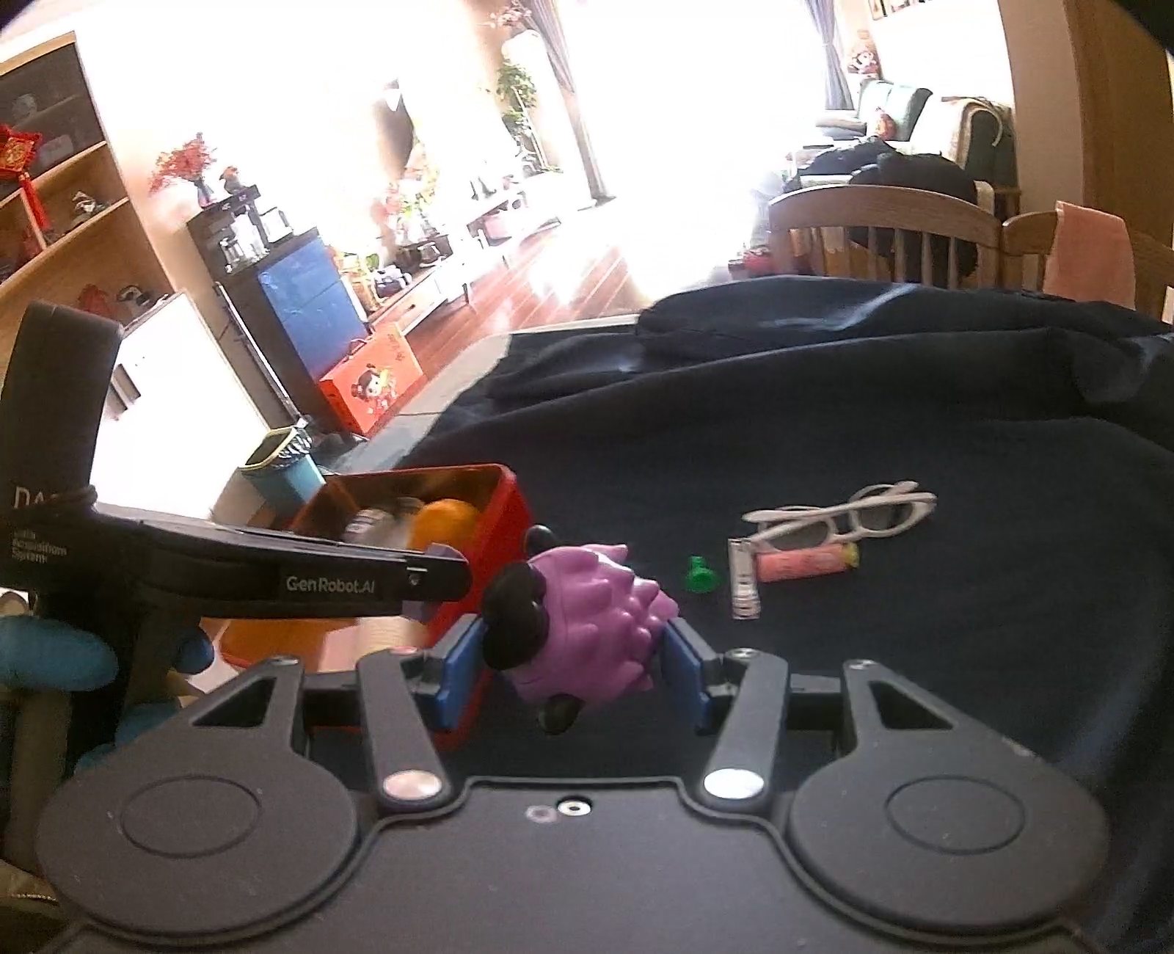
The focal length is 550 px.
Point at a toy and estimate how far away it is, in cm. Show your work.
Position in the image: (572, 624)
Endpoints: (518, 562), (631, 690)
Apparent size = √((631 - 518)² + (690 - 562)²) = 171 px
Real size ≈ 4.2 cm
Distance = focal length · real size / apparent size = 550 · 4.2 / 171 = 13.5 cm
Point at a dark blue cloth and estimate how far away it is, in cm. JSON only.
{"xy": [1029, 604], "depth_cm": 22.9}
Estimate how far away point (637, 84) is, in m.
3.418
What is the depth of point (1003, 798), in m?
0.044
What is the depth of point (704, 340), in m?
0.472
